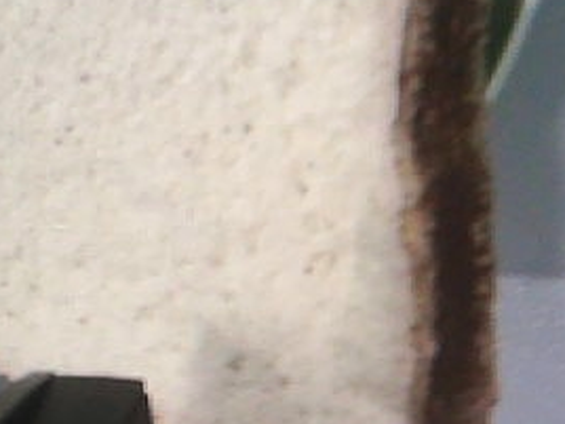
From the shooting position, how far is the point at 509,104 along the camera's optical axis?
167 mm

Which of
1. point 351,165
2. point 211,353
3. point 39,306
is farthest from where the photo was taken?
point 39,306

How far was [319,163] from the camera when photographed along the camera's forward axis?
0.457ft

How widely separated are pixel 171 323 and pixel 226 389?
0.55 inches

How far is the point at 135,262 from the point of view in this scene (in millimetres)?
166

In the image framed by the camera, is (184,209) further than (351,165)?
Yes

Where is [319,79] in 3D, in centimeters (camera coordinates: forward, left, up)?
(13.7, -0.5, 1.7)

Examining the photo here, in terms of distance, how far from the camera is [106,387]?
4.35 inches

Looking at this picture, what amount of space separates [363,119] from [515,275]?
0.061m

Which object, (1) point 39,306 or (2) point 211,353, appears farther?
(1) point 39,306

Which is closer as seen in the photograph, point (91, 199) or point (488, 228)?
point (488, 228)

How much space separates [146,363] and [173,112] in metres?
0.040

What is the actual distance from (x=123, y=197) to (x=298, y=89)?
40mm

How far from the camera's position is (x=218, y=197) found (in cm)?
15.3

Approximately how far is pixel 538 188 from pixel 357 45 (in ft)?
0.173

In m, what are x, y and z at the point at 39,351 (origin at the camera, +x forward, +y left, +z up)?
(0.184, 0.041, -0.024)

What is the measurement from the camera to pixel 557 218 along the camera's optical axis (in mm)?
170

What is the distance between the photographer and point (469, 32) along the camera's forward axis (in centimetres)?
12.9

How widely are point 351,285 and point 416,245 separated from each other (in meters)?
0.012

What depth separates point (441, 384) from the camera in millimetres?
135

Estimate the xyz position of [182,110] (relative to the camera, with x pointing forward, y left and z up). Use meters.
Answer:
(0.155, 0.014, 0.015)

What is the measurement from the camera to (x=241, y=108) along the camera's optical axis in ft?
0.484

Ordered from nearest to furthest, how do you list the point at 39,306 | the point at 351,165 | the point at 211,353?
the point at 351,165, the point at 211,353, the point at 39,306
